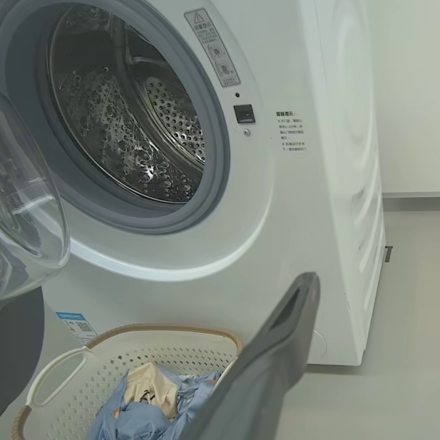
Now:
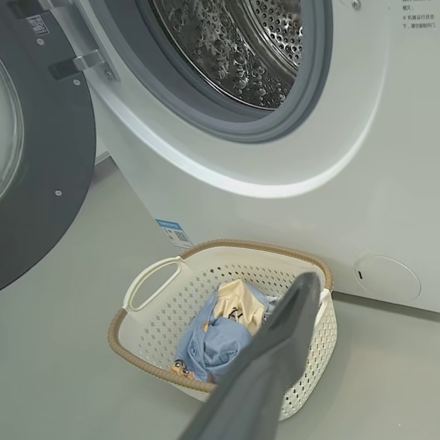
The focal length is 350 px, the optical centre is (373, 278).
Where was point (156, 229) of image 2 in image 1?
[53, 320]
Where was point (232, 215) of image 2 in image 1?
[141, 299]
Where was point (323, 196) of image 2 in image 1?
[231, 275]
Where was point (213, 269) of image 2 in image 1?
[121, 355]
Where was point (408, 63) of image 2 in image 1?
[291, 172]
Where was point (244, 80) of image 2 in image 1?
[149, 175]
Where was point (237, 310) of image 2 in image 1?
[149, 392]
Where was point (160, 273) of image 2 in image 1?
[65, 365]
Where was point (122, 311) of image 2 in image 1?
[26, 408]
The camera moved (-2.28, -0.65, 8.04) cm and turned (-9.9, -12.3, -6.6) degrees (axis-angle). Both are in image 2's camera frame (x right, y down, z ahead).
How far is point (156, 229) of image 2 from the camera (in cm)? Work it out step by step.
In image 1: (53, 320)
Lens distortion: too large to triangulate
Depth by eye: about 85.8 cm
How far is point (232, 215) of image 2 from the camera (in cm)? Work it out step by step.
In image 1: (141, 299)
Lens distortion: small
Without the rotation = (141, 299) rotated by (9.9, 12.3, 6.6) degrees = (238, 219)
Shift in x = 238 - 232 = 6 px, too small to triangulate
Depth by eye: about 53.4 cm
